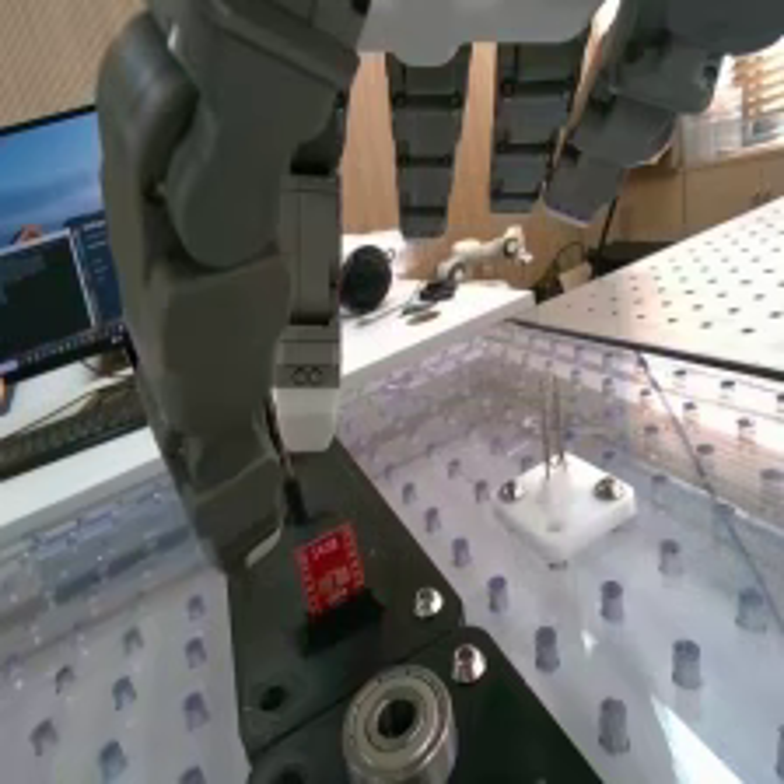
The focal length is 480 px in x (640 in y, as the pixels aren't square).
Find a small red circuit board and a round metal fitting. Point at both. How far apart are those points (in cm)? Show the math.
Small red circuit board: at (330, 565), depth ≈ 15.3 cm
Round metal fitting: at (400, 729), depth ≈ 10.6 cm
Offset across the image ≈ 2.6 cm
Depth offset = 15.3 - 10.6 = 4.7 cm
Distance = sqrt(offset across the image^2 + depth offset^2) = sqrt(2.6^2 + 4.7^2) = 5.4 cm
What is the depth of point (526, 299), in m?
0.77
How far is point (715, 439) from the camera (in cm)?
19.5
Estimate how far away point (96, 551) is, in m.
0.27
